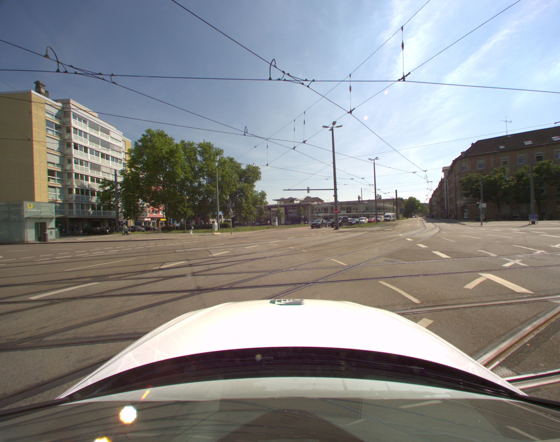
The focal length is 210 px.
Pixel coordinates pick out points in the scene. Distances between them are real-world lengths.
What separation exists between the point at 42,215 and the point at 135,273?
2633 cm

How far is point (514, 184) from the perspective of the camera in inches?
1599

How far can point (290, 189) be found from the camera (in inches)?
1234

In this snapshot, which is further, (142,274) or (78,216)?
(78,216)

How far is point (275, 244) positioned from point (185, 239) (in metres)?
12.5

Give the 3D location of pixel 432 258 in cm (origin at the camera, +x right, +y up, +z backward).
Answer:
(534, -136, -752)

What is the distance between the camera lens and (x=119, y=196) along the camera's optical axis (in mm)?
38085

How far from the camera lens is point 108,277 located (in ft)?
21.4

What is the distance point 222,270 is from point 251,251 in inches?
165

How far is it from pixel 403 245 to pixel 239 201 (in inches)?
1687

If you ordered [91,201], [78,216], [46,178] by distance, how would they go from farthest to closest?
[91,201] → [78,216] → [46,178]

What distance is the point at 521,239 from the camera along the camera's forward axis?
11397 millimetres

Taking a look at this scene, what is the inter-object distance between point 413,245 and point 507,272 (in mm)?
5801

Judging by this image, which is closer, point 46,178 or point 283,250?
point 283,250

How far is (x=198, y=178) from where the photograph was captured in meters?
48.9

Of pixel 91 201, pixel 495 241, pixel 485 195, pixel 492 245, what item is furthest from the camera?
pixel 485 195

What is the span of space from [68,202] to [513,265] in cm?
5520

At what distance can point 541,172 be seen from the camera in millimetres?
40236

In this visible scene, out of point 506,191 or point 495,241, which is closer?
point 495,241

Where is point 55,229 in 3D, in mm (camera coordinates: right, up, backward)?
(-26034, -1065, -23848)

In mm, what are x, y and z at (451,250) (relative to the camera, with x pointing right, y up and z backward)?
(7201, -1281, -9012)

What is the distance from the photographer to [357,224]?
36.9m

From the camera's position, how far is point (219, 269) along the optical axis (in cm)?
698
